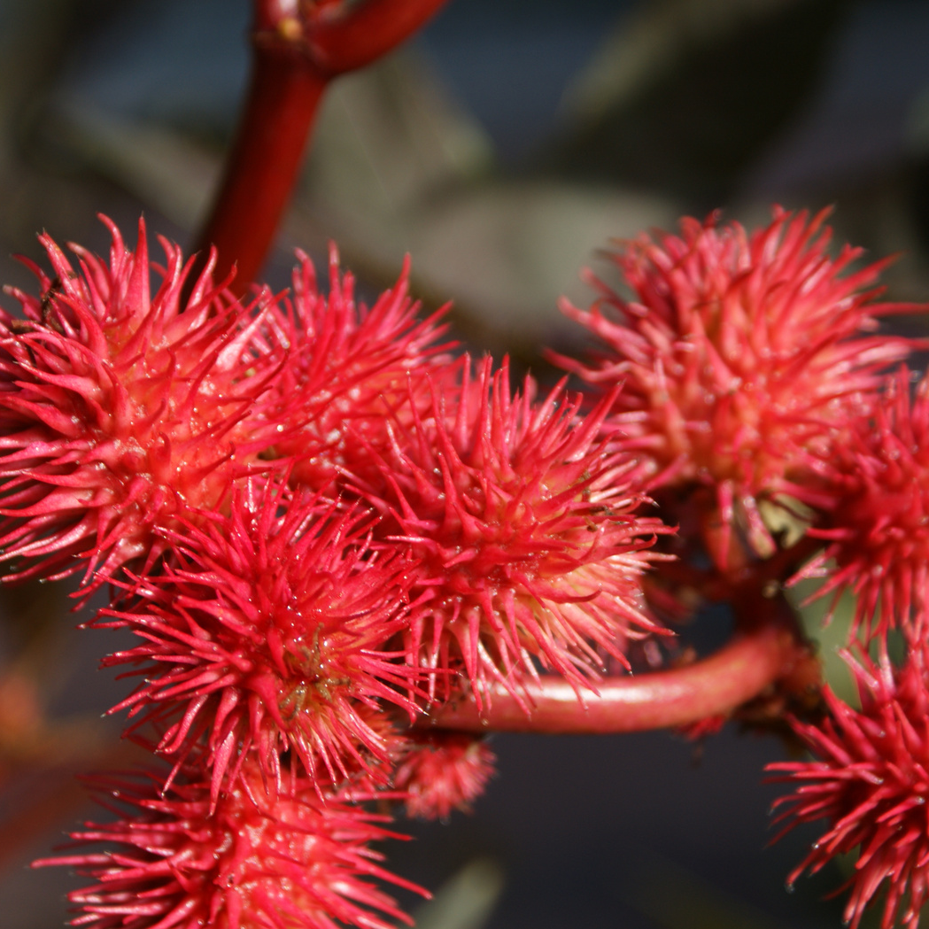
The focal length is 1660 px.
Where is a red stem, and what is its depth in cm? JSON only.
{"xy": [645, 691], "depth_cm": 12.8}
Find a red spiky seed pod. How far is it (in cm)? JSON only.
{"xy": [100, 409], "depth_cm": 12.1}
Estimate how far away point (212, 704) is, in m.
0.122
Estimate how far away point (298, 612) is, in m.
0.117
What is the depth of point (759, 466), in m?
0.134
